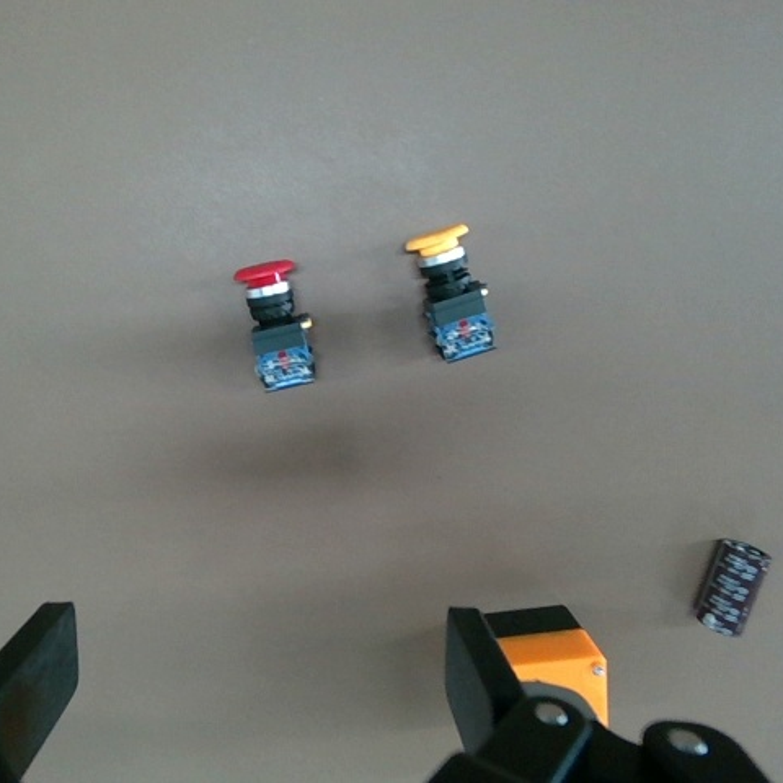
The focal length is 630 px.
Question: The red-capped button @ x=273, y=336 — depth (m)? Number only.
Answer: 0.391

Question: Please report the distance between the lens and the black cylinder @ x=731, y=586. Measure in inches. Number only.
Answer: 17.2

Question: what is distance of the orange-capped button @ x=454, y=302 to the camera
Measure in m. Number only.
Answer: 0.389

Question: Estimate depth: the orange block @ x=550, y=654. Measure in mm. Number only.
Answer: 414

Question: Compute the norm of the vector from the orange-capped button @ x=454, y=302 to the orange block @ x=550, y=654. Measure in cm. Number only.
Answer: 24.0

